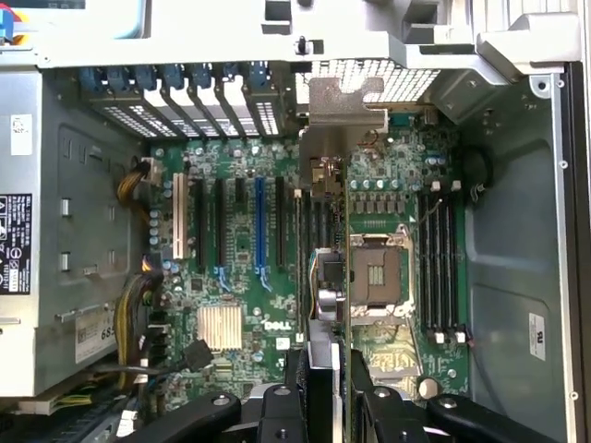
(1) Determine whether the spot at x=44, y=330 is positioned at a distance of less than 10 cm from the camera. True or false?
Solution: false
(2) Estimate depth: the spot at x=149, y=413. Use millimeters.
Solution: The depth is 355 mm.
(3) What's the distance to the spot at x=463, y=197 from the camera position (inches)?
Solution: The depth is 14.5 in.
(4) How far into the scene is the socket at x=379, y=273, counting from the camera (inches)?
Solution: 14.5 in.
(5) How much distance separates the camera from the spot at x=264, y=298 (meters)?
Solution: 0.370 m or so.
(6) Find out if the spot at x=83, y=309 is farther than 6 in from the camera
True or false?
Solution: true
